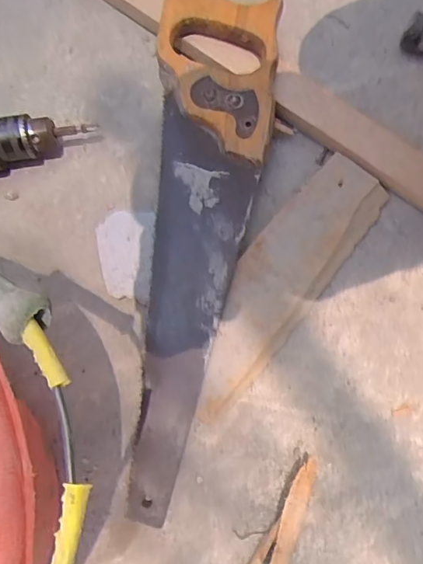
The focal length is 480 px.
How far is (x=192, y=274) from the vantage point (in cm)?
34.3

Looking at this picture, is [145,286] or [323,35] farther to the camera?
[323,35]

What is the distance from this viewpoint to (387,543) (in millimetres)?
302

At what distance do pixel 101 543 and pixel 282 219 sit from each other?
0.26 m

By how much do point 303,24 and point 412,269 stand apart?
0.25 metres

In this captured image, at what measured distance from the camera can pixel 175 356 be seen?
0.33 m

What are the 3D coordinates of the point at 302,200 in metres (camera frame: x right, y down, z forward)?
(0.071, -0.063, 0.366)

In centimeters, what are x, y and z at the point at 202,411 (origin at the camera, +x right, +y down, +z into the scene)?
(-0.6, 8.7, 32.0)

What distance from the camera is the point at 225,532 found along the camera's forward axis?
31.1cm

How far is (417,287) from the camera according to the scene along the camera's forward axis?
0.35m

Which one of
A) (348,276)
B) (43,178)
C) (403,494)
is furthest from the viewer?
(43,178)

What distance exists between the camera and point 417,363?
334 millimetres

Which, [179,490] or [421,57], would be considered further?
[421,57]

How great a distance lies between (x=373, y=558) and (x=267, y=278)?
0.20m

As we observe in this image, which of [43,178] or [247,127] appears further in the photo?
[43,178]

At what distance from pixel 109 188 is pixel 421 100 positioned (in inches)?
10.76

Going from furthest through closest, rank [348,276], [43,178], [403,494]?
[43,178] > [348,276] > [403,494]

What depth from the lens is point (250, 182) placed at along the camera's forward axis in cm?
36.2

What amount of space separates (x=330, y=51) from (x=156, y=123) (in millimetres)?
167

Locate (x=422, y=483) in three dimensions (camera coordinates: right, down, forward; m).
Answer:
(0.142, 0.135, 0.311)

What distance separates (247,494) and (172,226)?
0.19 m

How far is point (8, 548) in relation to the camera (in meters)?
0.14

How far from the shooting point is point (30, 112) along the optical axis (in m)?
0.43
